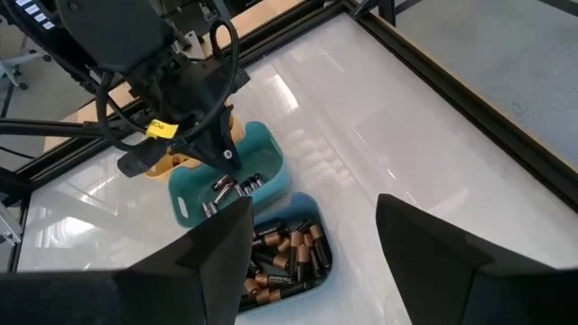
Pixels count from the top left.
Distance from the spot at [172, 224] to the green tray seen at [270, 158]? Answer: Roughly 179 mm
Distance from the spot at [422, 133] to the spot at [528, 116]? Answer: Roughly 1095 mm
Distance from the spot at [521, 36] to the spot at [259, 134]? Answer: Roughly 1549 mm
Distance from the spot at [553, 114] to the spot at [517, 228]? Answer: Roughly 1167 mm
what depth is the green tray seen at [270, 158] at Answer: Roughly 424 mm
